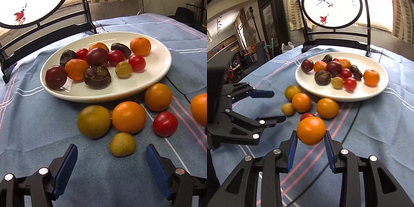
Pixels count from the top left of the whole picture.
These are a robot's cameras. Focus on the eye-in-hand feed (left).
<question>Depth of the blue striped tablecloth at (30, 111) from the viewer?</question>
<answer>Approx. 19.6 cm.</answer>
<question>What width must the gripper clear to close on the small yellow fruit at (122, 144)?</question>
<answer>Approx. 2.8 cm.</answer>
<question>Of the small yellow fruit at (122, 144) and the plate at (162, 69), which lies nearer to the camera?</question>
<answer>The small yellow fruit.</answer>
